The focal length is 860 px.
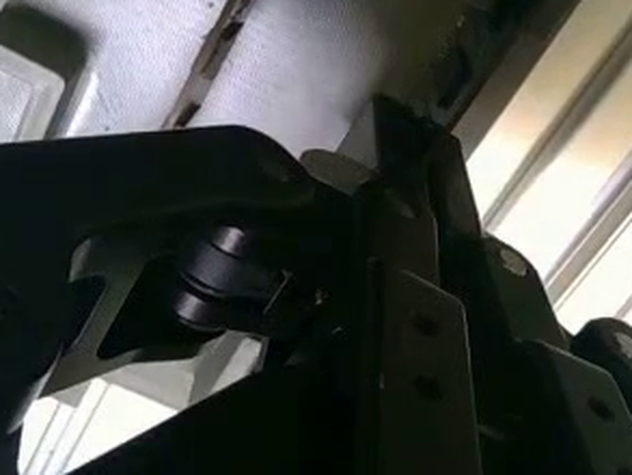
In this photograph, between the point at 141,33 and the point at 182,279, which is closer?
the point at 182,279

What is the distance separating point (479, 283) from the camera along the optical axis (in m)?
0.114

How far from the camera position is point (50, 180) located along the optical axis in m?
0.092

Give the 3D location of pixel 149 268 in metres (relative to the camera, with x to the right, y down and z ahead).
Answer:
(-0.020, 0.004, 0.107)

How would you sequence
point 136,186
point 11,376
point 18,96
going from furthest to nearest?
point 18,96 → point 136,186 → point 11,376

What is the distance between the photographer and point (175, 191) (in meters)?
0.101

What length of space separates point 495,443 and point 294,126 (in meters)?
0.086

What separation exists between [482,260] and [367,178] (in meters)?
0.023

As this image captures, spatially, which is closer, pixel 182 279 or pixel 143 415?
pixel 182 279

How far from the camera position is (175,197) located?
10.0 centimetres

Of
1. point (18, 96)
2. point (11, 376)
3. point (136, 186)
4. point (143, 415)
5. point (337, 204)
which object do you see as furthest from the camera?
point (143, 415)

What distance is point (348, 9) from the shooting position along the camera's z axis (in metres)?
0.150

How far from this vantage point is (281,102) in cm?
16.0

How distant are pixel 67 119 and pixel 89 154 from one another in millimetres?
70

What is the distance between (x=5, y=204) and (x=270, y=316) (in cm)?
4.0

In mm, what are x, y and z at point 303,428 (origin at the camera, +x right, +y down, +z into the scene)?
(-1, 18, 83)

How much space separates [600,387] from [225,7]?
0.094m

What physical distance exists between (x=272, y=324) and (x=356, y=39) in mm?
63

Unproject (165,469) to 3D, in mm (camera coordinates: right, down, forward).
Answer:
(-13, 19, 73)

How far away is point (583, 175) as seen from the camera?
0.169m

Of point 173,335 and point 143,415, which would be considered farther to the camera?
point 143,415

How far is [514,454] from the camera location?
89mm

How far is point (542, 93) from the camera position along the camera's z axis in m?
0.160
